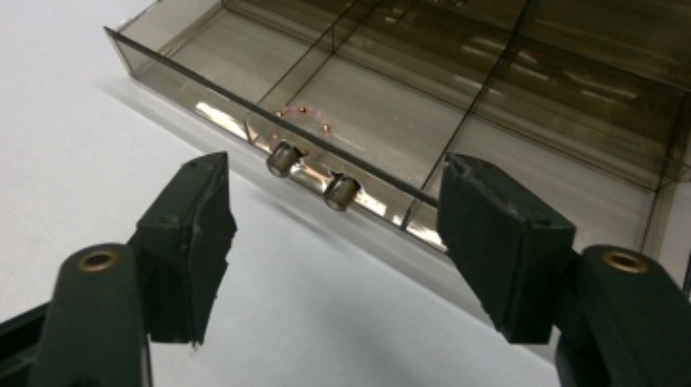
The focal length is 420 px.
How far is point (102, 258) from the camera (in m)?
0.07
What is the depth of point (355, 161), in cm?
13.6
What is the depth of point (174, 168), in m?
0.17
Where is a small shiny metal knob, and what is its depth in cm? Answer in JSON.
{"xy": [342, 191], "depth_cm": 14.2}
